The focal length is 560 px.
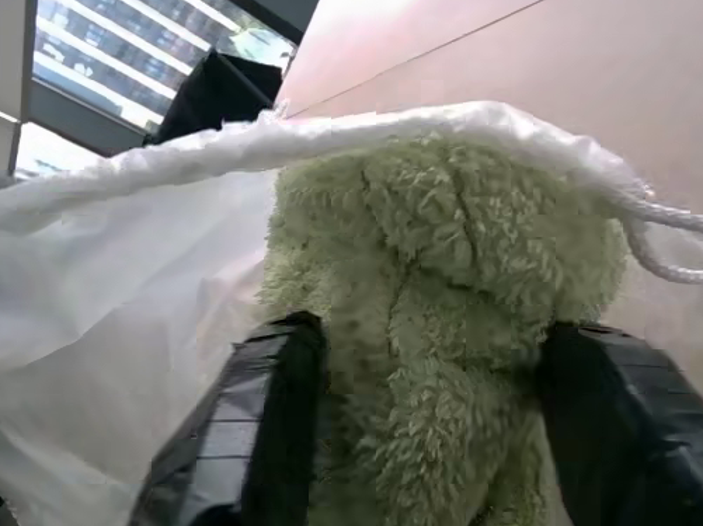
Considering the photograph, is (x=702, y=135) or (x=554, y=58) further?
(x=554, y=58)

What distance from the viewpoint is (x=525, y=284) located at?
8.4cm

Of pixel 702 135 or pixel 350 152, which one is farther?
pixel 702 135

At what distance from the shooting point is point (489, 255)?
0.276 ft

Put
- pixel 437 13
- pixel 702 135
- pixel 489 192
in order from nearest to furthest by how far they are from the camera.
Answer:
1. pixel 489 192
2. pixel 702 135
3. pixel 437 13

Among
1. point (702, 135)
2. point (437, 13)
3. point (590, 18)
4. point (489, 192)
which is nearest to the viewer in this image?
point (489, 192)

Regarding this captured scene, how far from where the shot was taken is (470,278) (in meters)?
0.087

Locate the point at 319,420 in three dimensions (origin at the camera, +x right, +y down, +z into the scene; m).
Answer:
(-0.005, 0.026, 0.089)

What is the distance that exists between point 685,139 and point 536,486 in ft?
0.413

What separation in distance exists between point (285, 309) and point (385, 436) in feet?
0.096

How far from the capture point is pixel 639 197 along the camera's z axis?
8.4cm

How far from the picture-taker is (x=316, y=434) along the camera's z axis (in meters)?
0.087

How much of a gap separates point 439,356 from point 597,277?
0.028m

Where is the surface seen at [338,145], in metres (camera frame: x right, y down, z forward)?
(-0.002, -0.019, 0.092)

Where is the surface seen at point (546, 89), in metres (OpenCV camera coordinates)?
(0.083, -0.074, 0.232)

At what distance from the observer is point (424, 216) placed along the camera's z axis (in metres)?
0.086

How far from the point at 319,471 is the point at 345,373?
0.016m

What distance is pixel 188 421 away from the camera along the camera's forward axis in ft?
0.218

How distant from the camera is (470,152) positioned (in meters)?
0.085

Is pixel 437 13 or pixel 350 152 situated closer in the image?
pixel 350 152

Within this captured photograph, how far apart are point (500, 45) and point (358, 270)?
230mm

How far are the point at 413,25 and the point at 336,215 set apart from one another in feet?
1.133

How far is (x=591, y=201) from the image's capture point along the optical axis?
85mm
